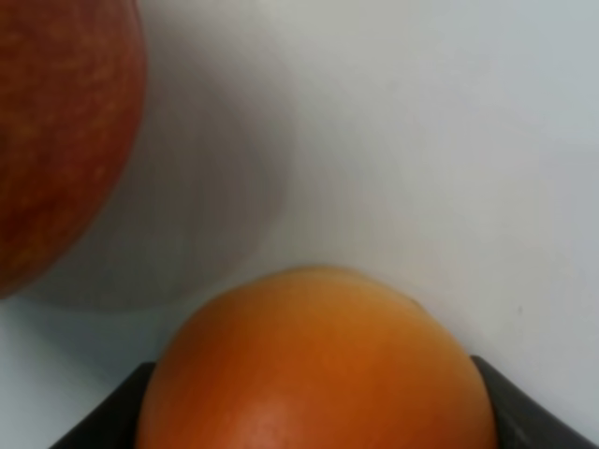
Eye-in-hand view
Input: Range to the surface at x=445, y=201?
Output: 0.114 m
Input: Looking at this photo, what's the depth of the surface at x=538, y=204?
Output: 0.113 m
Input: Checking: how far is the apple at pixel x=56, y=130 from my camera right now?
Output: 0.070 m
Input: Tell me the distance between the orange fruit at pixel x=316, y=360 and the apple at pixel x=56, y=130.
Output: 0.045 m
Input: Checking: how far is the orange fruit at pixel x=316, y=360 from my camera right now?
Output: 0.079 m
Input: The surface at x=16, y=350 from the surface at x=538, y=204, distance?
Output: 0.116 m
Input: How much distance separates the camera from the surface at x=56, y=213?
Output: 0.075 m
